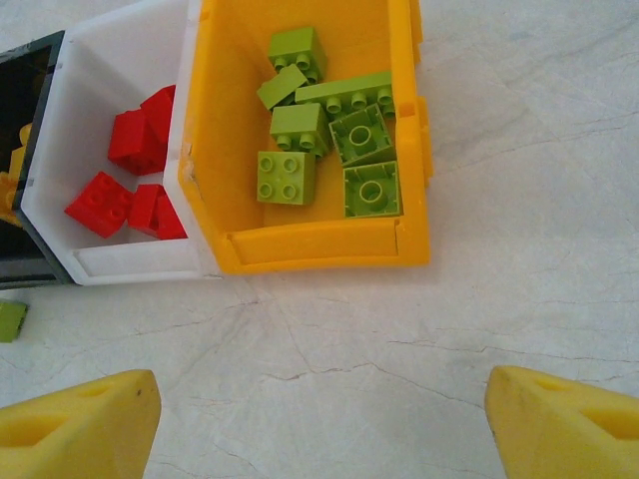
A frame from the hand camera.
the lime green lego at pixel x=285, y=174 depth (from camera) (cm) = 23.9
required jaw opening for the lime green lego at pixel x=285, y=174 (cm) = 3.5
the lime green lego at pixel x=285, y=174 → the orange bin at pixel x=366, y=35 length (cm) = 11.0
